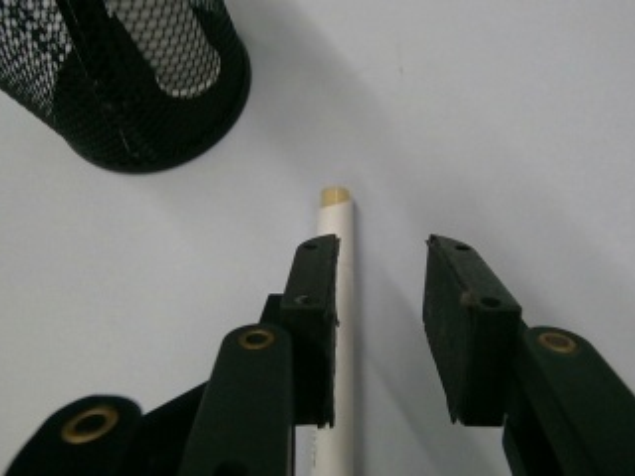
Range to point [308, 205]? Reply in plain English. From the viewpoint of this photo, point [308, 205] is 0.161 m away.
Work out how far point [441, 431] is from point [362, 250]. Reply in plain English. As the crow flies, point [441, 431] to point [362, 250] is 0.063 m.
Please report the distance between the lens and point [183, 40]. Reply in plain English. From where the picture was taken, point [183, 40] is about 0.139 m away.
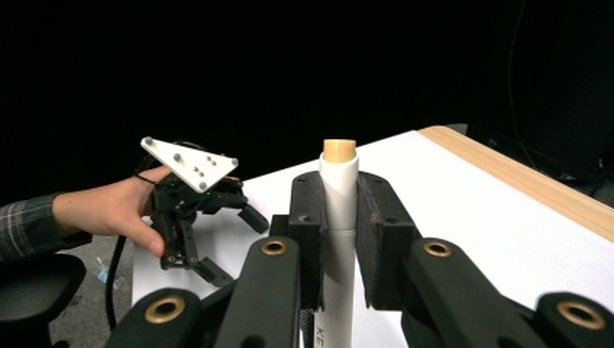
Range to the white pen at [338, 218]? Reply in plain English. From the viewpoint of this photo, the white pen at [338, 218] is 0.098 m away.
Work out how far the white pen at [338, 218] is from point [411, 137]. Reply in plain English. As the crow flies, the white pen at [338, 218] to point [411, 137] is 0.529 m.
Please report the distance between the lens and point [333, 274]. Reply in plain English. From where the picture was taken, point [333, 274] is about 0.106 m away.
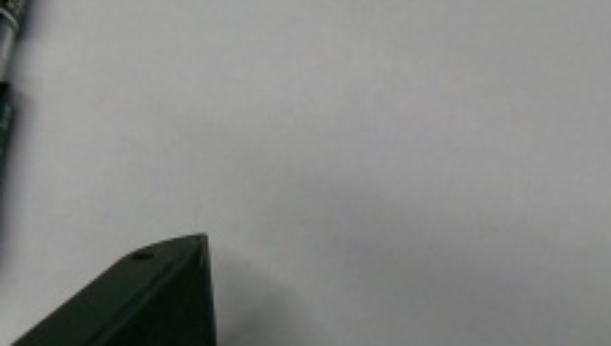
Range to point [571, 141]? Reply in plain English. From the viewpoint of this photo, point [571, 141] is 0.113 m away.
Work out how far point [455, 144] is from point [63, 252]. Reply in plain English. As the crow flies, point [455, 144] to point [63, 252] is 0.077 m.
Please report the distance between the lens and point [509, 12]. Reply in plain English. From where the picture was taken, point [509, 12] is about 0.134 m away.
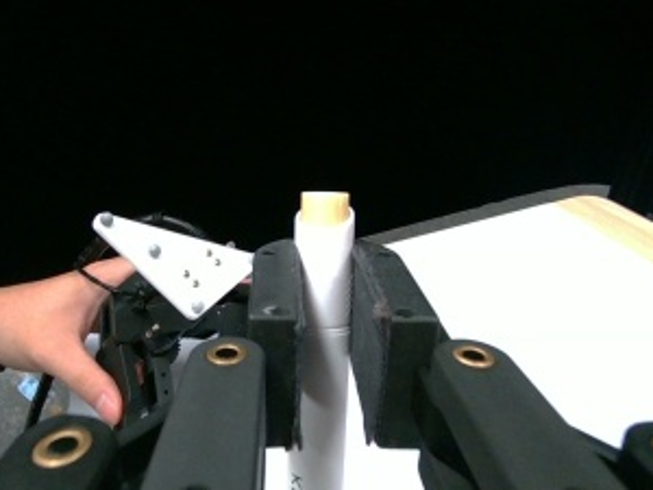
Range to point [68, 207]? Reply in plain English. From the viewpoint of this photo, point [68, 207] is 0.938 m away.
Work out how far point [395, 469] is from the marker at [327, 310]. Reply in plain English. As the crow flies, point [395, 469] to the marker at [327, 310] is 0.229 m.
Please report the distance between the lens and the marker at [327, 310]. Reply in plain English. From where the picture was taken, the marker at [327, 310] is about 0.100 m away.
